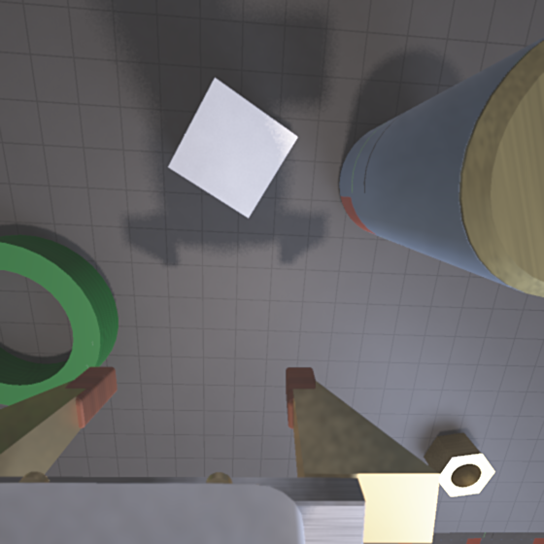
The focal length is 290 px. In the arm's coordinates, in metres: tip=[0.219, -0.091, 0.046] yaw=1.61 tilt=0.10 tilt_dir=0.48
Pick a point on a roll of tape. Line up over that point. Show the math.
Roll of tape: pixel (79, 303)
Going straight down, the gripper lands at: (227, 294)
Offset right in the picture ≈ -0.084 m
Offset up in the picture ≈ 0.004 m
Picture right, in the arm's axes = (cos(yaw), sin(yaw)) = (cos(1.61), sin(1.61)) = (-0.039, 0.999)
Picture up, in the arm's axes = (-sin(yaw), cos(yaw)) = (-0.999, -0.039)
Move = offset right * picture right + offset up * picture up = -0.084 * (-0.039, 0.999) + 0.004 * (-0.999, -0.039) = (-0.001, -0.084) m
Target = tip + move = (0.219, -0.091) + (-0.001, -0.084) = (0.218, -0.175) m
Length of the move = sqrt((-0.001)^2 + (-0.084)^2) = 0.084 m
Lined up before the move (within 0.02 m)? 0.084 >= 0.02, so no
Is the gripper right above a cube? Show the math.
Cube: pixel (232, 149)
Going straight down, the gripper lands at: (227, 294)
Offset right in the picture ≈ 0.011 m
Offset up in the picture ≈ 0.087 m
Picture right, in the arm's axes = (cos(yaw), sin(yaw)) = (cos(1.61), sin(1.61)) = (-0.039, 0.999)
Picture up, in the arm's axes = (-sin(yaw), cos(yaw)) = (-0.999, -0.039)
Move = offset right * picture right + offset up * picture up = 0.011 * (-0.039, 0.999) + 0.087 * (-0.999, -0.039) = (-0.087, 0.008) m
Target = tip + move = (0.219, -0.091) + (-0.087, 0.008) = (0.132, -0.083) m
Length of the move = sqrt((-0.087)^2 + 0.008^2) = 0.087 m
Lined up (within 0.02 m)? 0.087 >= 0.02, so no
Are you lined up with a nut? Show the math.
Nut: pixel (454, 456)
Going straight down, the gripper lands at: (227, 294)
Offset right in the picture ≈ 0.166 m
Offset up in the picture ≈ -0.125 m
Picture right, in the arm's axes = (cos(yaw), sin(yaw)) = (cos(1.61), sin(1.61)) = (-0.039, 0.999)
Picture up, in the arm's axes = (-sin(yaw), cos(yaw)) = (-0.999, -0.039)
Move = offset right * picture right + offset up * picture up = 0.166 * (-0.039, 0.999) + (-0.125) * (-0.999, -0.039) = (0.118, 0.171) m
Target = tip + move = (0.219, -0.091) + (0.118, 0.171) = (0.337, 0.080) m
Length of the move = sqrt(0.118^2 + 0.171^2) = 0.208 m
Lined up (within 0.02 m)? 0.208 >= 0.02, so no
